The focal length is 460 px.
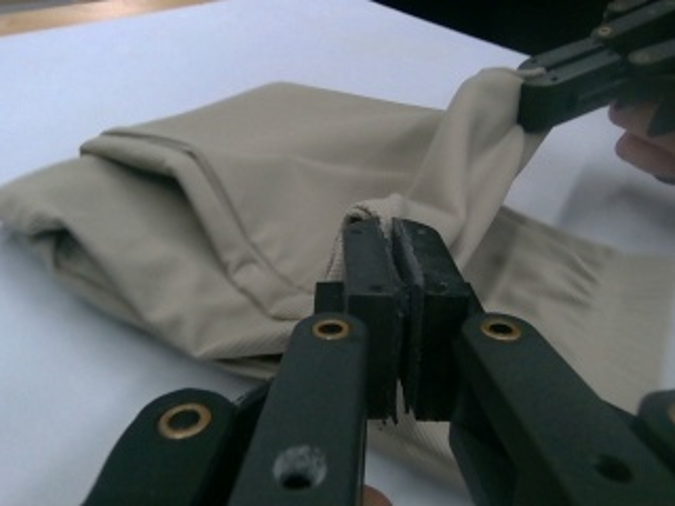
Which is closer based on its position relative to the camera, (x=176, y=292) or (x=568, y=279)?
(x=176, y=292)

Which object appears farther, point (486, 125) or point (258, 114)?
point (258, 114)

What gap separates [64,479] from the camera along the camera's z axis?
0.12m

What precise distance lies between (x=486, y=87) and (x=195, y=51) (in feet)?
0.82

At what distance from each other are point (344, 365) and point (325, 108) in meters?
0.26

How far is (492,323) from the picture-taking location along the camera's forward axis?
0.07 m

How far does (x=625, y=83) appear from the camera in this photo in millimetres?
187

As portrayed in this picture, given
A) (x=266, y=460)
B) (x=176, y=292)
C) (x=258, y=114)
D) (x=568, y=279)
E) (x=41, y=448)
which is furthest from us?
(x=258, y=114)

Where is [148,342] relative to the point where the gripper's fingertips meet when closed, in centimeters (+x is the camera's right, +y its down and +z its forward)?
(-7.4, 2.4, 4.1)

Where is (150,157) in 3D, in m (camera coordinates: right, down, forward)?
(-0.072, -0.037, 0.175)

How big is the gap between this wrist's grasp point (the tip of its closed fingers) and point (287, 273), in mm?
68

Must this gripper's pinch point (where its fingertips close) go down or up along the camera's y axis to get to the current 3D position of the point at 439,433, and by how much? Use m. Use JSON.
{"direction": "down", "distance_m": 0.048}

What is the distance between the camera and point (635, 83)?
0.620 ft

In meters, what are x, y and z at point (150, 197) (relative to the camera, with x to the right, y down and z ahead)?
(-0.072, -0.022, 0.176)

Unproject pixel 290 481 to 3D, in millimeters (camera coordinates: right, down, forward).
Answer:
(-5, 24, 48)

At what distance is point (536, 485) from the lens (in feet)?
0.16

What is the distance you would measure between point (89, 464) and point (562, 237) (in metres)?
0.23

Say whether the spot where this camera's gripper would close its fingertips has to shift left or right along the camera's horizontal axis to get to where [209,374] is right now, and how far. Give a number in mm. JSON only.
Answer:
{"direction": "left", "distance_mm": 51}

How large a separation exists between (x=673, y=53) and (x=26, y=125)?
305mm

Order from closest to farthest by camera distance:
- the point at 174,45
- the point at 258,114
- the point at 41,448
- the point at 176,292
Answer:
the point at 41,448 → the point at 176,292 → the point at 258,114 → the point at 174,45

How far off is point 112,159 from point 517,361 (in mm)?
175

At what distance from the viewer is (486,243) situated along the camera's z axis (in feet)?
0.73

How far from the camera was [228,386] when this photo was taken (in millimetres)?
141

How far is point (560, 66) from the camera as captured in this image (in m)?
0.19

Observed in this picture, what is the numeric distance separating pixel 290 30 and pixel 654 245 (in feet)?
1.11

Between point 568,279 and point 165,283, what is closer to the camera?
point 165,283

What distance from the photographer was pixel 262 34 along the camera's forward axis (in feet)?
1.30
